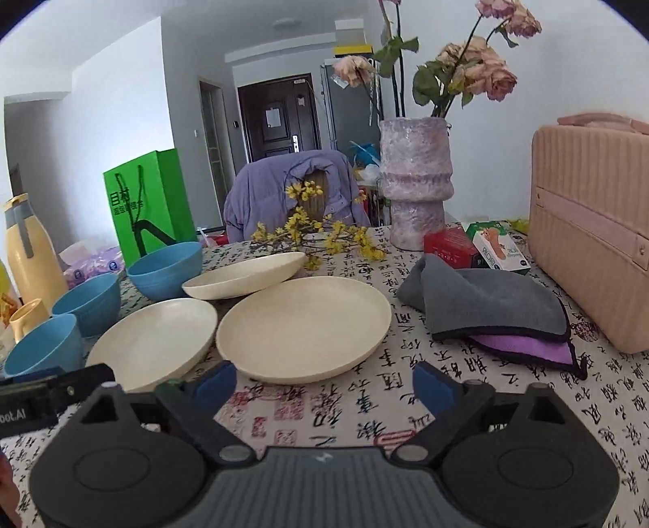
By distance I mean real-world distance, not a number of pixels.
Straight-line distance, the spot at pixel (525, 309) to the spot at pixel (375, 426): 20 cm.
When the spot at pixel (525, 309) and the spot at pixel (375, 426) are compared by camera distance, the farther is the spot at pixel (525, 309).
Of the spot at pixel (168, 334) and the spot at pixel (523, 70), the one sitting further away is the spot at pixel (523, 70).
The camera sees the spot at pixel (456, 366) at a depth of 27 cm.
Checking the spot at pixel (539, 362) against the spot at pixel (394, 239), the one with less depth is the spot at pixel (539, 362).
